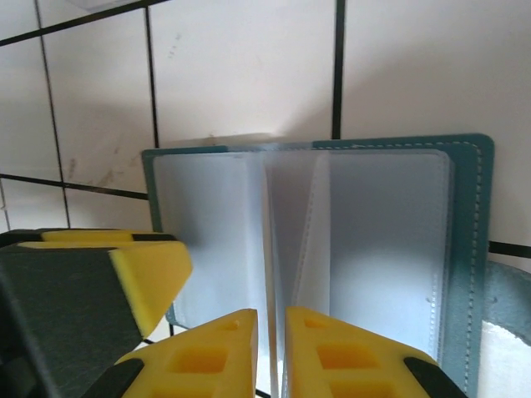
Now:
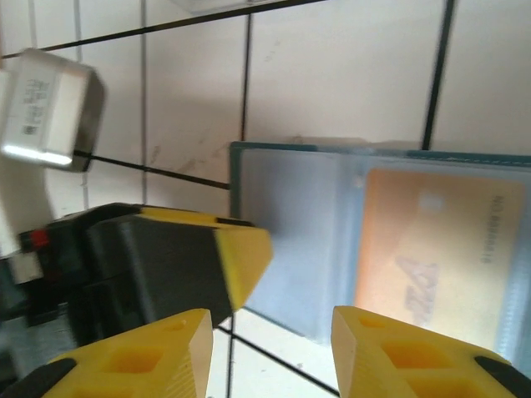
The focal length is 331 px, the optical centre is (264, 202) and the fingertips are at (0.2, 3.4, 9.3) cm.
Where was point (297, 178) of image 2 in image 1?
[210, 182]
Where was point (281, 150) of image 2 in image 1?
[192, 154]
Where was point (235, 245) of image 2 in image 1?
[139, 265]
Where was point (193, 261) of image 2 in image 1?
[85, 290]
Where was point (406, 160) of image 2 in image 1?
[312, 152]
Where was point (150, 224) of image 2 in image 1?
[28, 253]
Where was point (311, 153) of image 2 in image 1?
[221, 155]
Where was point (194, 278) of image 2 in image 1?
[88, 309]
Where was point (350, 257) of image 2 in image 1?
[270, 261]
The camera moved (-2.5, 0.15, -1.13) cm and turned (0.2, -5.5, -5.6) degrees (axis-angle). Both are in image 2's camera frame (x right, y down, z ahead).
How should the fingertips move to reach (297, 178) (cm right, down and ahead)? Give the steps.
Match in image 1: (210, 182)
Lens distortion: small
With the camera's turn undone = (210, 182) rotated by (-0.2, 5.5, 5.6) degrees = (244, 180)
Disparity in x = 244 - 297 = -53 px
Pixels from centre = 244 - 264 = -20 px
Depth = (focal length · move right - pixels from centre · move ahead) / disparity = (331 · (-2.5) - (-20) · (-1.13)) / (-53) = (-827.5 - 22.6) / (-53) = -850.1 / (-53) = 16.0 cm
Right of the camera = (x - centre x) · depth / focal length = (297 - 264) · 16.0 / 331 = 1.6 cm
Down from the camera = (y - centre y) · depth / focal length = (178 - 202) · 16.0 / 331 = -1.2 cm
From the fingertips = (right, down, depth) - fingertips = (1.6, -1.2, 16.0) - (0.2, 3.4, 9.3) = (1.4, -4.6, 6.7) cm
If I closed now, would that point be between the fingertips? no
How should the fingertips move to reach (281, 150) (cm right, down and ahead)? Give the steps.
Match in image 1: (192, 154)
Lens distortion: small
With the camera's turn undone = (192, 154) rotated by (-0.2, 5.5, 5.6) degrees = (230, 151)
Disparity in x = 230 - 281 = -51 px
Pixels from centre = 230 - 264 = -34 px
Depth = (focal length · move right - pixels from centre · move ahead) / disparity = (331 · (-2.5) - (-34) · (-1.13)) / (-51) = (-827.5 - 38.42) / (-51) = -865.92 / (-51) = 17.0 cm
Right of the camera = (x - centre x) · depth / focal length = (281 - 264) · 17.0 / 331 = 0.9 cm
Down from the camera = (y - centre y) · depth / focal length = (150 - 202) · 17.0 / 331 = -2.7 cm
From the fingertips = (right, down, depth) - fingertips = (0.9, -2.7, 17.0) - (0.2, 3.4, 9.3) = (0.7, -6.1, 7.7) cm
If I closed now, would that point be between the fingertips? no
